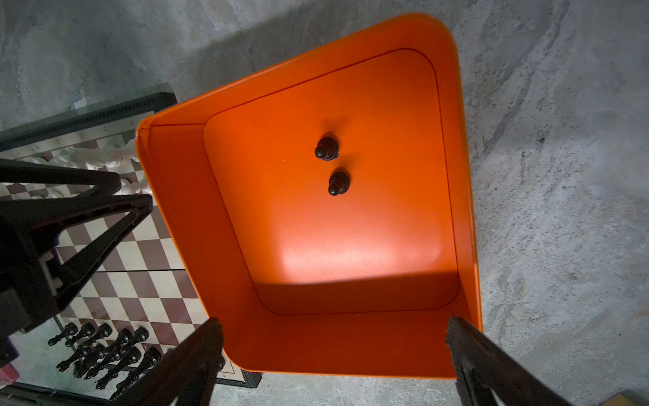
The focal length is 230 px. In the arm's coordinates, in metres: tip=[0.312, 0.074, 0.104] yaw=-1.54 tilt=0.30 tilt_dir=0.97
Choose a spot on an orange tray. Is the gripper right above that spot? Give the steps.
Orange tray: at (334, 282)
Where the gripper would land: (359, 231)
Offset right in the picture ≈ -0.020 m
Offset up in the picture ≈ -0.048 m
Picture right, in the arm's axes = (cos(yaw), sin(yaw)) = (cos(-1.54), sin(-1.54)) = (0.031, -1.000)
Picture up, in the arm's axes = (-sin(yaw), cos(yaw)) = (1.000, 0.031)
Move = offset right × picture right + offset up × picture up = -0.020 × (0.031, -1.000) + (-0.048) × (1.000, 0.031) = (-0.049, 0.019) m
Goal = tip + move = (0.312, 0.074) + (-0.049, 0.019) = (0.263, 0.093) m
Length of the move = √((-0.049)² + 0.019²) = 0.053 m
Lined up (within 0.02 m)? 0.053 ≥ 0.02, so no
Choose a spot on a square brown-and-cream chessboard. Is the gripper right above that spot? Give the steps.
Square brown-and-cream chessboard: at (138, 292)
Where the gripper would land: (359, 231)
Offset right in the picture ≈ -0.238 m
Offset up in the picture ≈ -0.086 m
Picture right, in the arm's axes = (cos(yaw), sin(yaw)) = (cos(-1.54), sin(-1.54)) = (0.031, -1.000)
Picture up, in the arm's axes = (-sin(yaw), cos(yaw)) = (1.000, 0.031)
Move = offset right × picture right + offset up × picture up = -0.238 × (0.031, -1.000) + (-0.086) × (1.000, 0.031) = (-0.093, 0.235) m
Goal = tip + move = (0.312, 0.074) + (-0.093, 0.235) = (0.219, 0.309) m
Length of the move = √((-0.093)² + 0.235²) = 0.253 m
Lined up (within 0.02 m)? 0.253 ≥ 0.02, so no
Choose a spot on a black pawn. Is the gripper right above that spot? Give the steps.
Black pawn: at (86, 332)
Where the gripper would land: (359, 231)
Offset right in the picture ≈ -0.334 m
Offset up in the picture ≈ -0.153 m
Picture right, in the arm's axes = (cos(yaw), sin(yaw)) = (cos(-1.54), sin(-1.54)) = (0.031, -1.000)
Picture up, in the arm's axes = (-sin(yaw), cos(yaw)) = (1.000, 0.031)
Move = offset right × picture right + offset up × picture up = -0.334 × (0.031, -1.000) + (-0.153) × (1.000, 0.031) = (-0.163, 0.329) m
Goal = tip + move = (0.312, 0.074) + (-0.163, 0.329) = (0.149, 0.403) m
Length of the move = √((-0.163)² + 0.329²) = 0.367 m
Lined up (within 0.02 m)? 0.367 ≥ 0.02, so no
